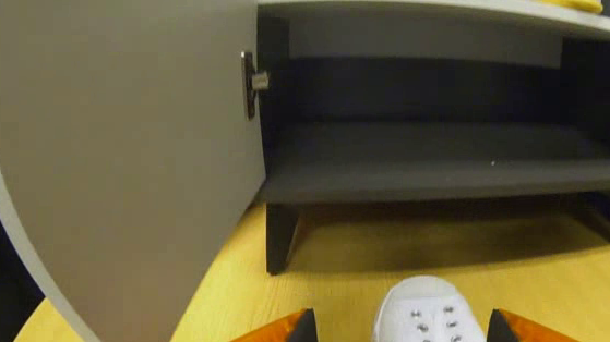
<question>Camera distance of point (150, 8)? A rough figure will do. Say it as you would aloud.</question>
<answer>one hundred thirty-nine millimetres</answer>
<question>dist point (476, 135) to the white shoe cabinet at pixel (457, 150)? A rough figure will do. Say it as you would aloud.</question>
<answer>eighty-three millimetres</answer>
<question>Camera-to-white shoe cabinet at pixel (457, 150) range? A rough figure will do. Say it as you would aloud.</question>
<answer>three hundred eighty-six millimetres</answer>
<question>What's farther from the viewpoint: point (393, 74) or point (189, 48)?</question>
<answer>point (393, 74)</answer>
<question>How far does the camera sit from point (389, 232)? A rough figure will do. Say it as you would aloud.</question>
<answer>four hundred fifty-one millimetres</answer>
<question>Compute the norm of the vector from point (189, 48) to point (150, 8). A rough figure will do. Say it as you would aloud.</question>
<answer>forty-nine millimetres</answer>
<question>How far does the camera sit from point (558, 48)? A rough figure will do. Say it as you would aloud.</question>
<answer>four hundred seventy-one millimetres</answer>
